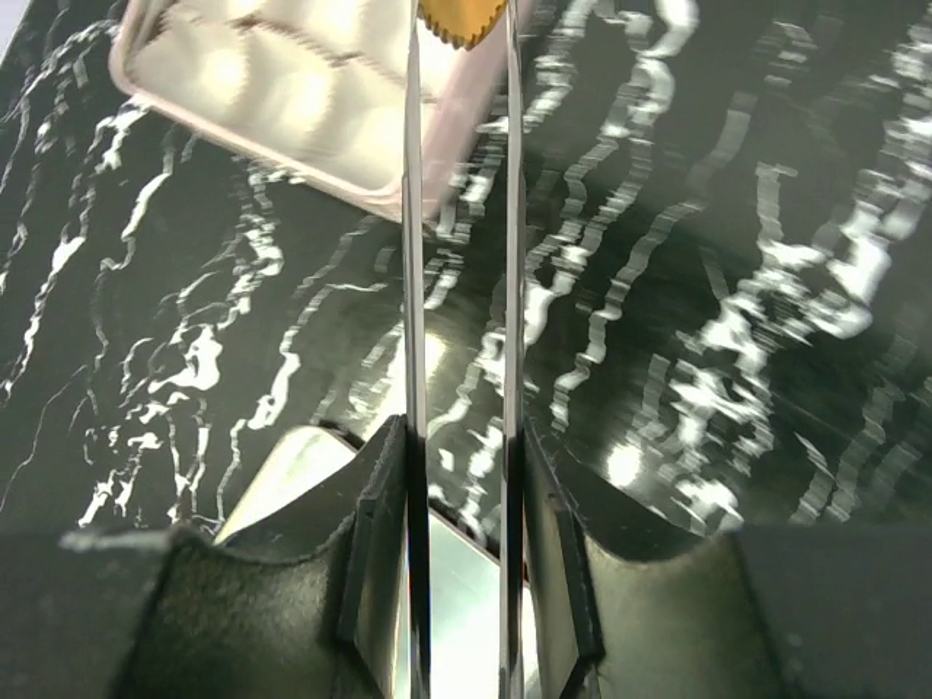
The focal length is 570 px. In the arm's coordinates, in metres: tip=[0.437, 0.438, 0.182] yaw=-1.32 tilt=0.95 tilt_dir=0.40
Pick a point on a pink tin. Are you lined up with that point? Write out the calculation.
Pink tin: pixel (248, 88)
Spot straight below the gripper: (529, 411)
Error right in the image ≈ -0.146 m
Error up in the image ≈ 0.176 m
Image right, in the arm's axes = (cos(yaw), sin(yaw)) = (cos(-1.32), sin(-1.32)) = (0.248, -0.969)
Image up, in the arm's axes = (-sin(yaw), cos(yaw)) = (0.969, 0.248)
Move = error right × image right + error up × image up = -0.146 × (0.248, -0.969) + 0.176 × (0.969, 0.248) = (0.134, 0.185) m
Goal = tip + move = (0.437, 0.438) + (0.134, 0.185) = (0.571, 0.623) m
Length of the move = √(0.134² + 0.185²) = 0.228 m
Lined up (within 0.02 m)? 0.228 ≥ 0.02, so no
